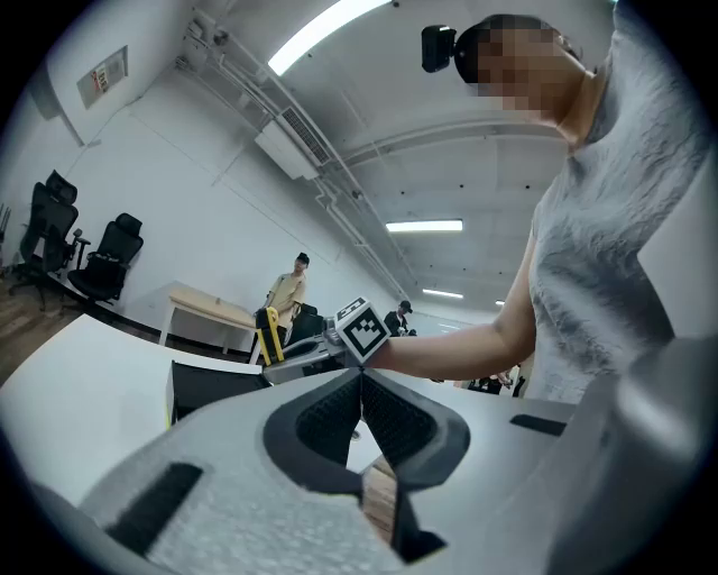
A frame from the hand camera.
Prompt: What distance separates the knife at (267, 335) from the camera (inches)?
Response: I'd estimate 8.1 in.

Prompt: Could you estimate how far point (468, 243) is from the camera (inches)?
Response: It's 129.2 in away.

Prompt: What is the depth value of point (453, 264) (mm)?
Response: That's 4280 mm.

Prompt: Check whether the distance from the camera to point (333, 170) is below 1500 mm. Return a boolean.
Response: false

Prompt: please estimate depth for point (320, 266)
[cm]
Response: I'd say 316.5 cm.

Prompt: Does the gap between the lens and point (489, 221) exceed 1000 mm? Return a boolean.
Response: true

